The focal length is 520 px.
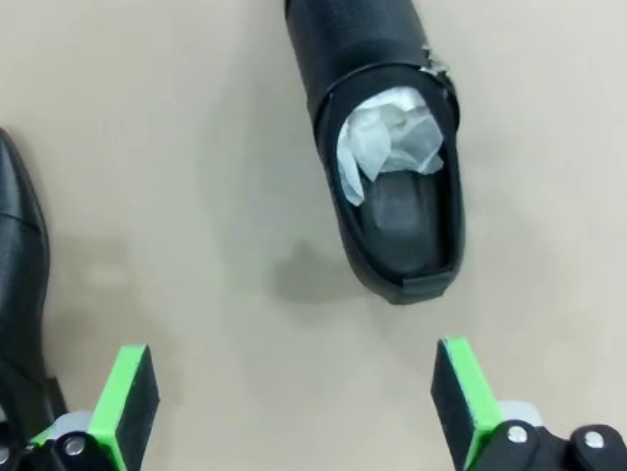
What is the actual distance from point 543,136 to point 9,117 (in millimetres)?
403

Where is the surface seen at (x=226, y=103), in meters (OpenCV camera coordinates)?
(-0.060, -0.091, 0.351)

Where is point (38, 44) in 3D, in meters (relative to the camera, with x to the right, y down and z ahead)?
(-0.215, -0.148, 0.352)

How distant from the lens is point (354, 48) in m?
0.27

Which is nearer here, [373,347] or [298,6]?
[298,6]

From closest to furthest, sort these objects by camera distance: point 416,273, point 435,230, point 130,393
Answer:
1. point 130,393
2. point 416,273
3. point 435,230

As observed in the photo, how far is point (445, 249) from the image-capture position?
28.0 cm

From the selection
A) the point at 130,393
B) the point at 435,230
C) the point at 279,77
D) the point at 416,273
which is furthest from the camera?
the point at 279,77

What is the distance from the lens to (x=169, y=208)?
35.6 cm

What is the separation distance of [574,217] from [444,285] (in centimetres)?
15.1

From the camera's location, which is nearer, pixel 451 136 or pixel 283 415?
pixel 451 136

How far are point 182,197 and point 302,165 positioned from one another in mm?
86

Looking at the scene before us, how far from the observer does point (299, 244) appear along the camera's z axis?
35.5 centimetres

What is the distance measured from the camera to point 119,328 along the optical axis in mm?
363

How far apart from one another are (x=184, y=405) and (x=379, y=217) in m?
0.20

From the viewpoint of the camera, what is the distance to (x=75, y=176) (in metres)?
0.36

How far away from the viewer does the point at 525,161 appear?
1.140ft

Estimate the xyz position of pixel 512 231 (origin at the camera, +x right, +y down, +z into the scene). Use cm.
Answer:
(13.9, -0.1, 35.1)

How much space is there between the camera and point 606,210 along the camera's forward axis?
0.35 meters

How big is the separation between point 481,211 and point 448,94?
4.19 inches

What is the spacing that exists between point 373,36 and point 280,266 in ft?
0.54

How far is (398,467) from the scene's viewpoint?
1.193ft
